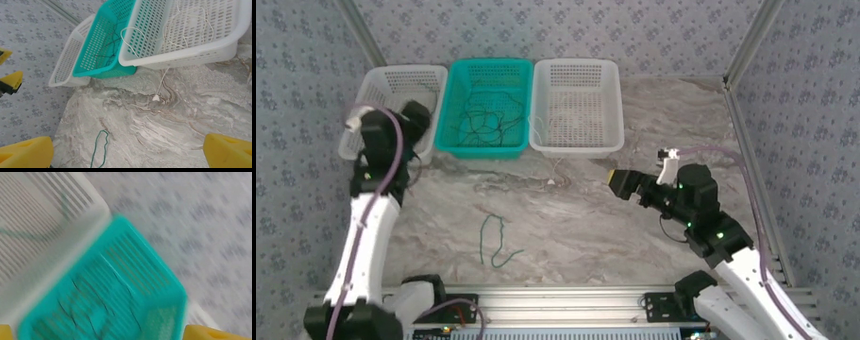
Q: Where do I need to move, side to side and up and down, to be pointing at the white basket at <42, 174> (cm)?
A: Correction is 11.8 cm left and 3.3 cm up.
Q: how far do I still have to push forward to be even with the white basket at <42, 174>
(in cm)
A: I'd say 42.4 cm.
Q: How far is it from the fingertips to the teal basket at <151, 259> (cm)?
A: I'd put it at 43.0 cm.
